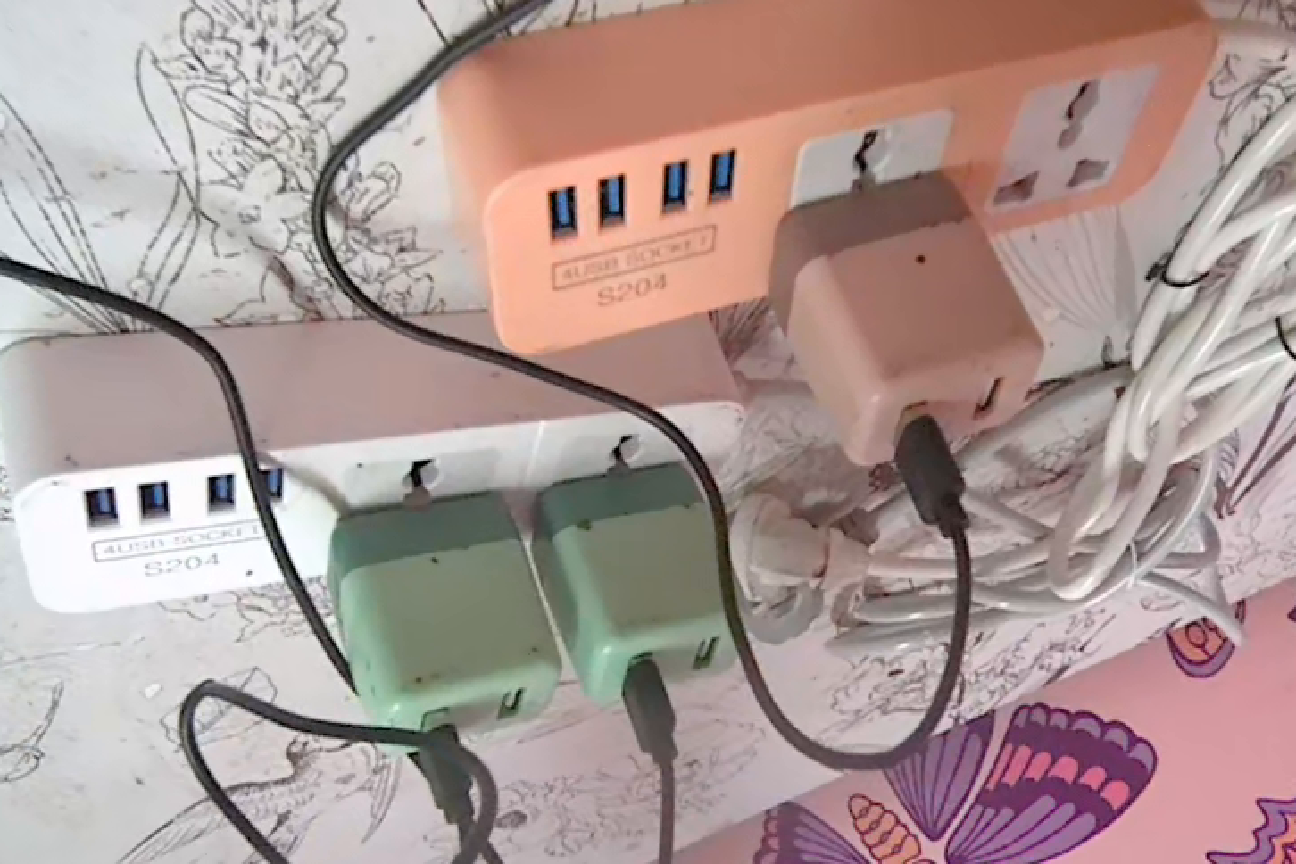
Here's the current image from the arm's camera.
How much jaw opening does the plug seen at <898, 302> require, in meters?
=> approximately 0.044 meters
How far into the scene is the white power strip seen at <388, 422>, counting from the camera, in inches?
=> approximately 10.0 inches
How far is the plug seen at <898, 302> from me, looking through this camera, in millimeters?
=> approximately 234 millimeters
